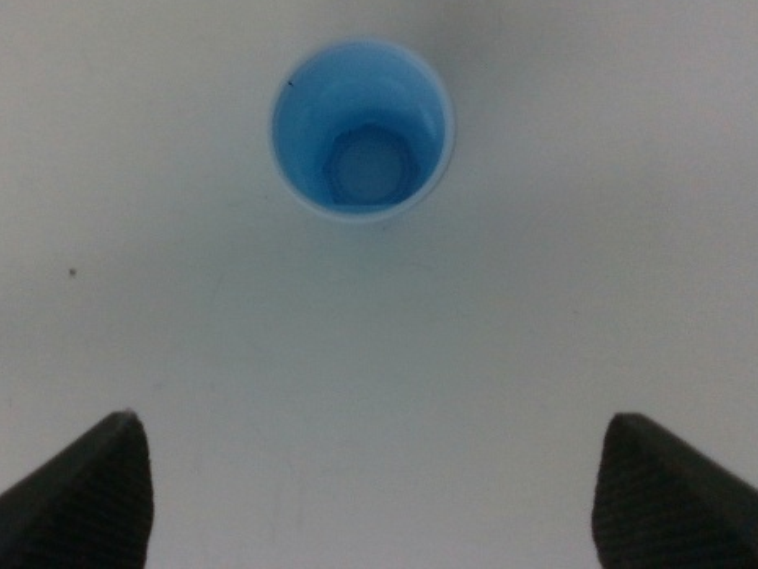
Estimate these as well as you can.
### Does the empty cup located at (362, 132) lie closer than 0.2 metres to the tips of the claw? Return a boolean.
false

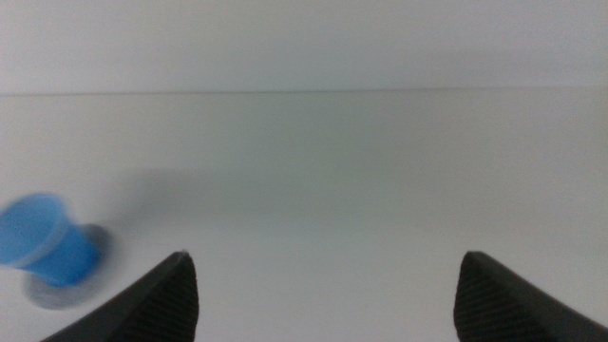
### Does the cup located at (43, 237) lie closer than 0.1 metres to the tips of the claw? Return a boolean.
false

